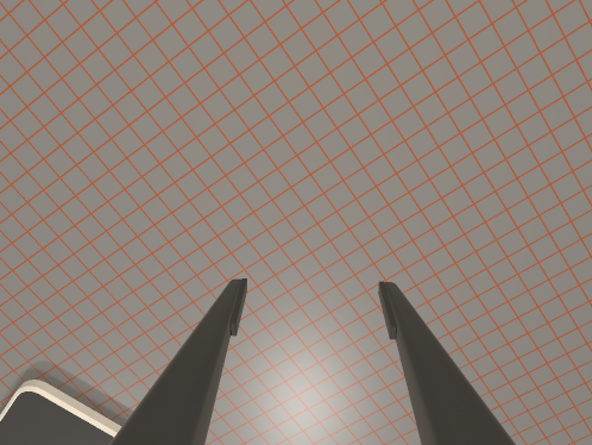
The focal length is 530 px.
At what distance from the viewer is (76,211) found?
239 millimetres

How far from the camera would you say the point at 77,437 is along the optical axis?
27.7 centimetres

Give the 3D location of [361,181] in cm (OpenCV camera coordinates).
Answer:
(2.9, -1.8, 23.0)

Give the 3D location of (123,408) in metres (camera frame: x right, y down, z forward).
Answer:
(-0.091, 0.098, 0.279)

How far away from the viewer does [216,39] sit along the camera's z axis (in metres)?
0.21

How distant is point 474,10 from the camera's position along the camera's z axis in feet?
0.67

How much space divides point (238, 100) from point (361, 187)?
0.07 m

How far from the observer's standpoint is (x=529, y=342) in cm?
25.6

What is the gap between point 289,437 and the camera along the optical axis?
0.28m

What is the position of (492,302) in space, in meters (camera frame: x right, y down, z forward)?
(0.092, 0.038, 0.249)

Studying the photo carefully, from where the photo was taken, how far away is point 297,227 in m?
0.24

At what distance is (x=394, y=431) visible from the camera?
0.28 meters

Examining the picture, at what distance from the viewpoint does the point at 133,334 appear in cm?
26.2
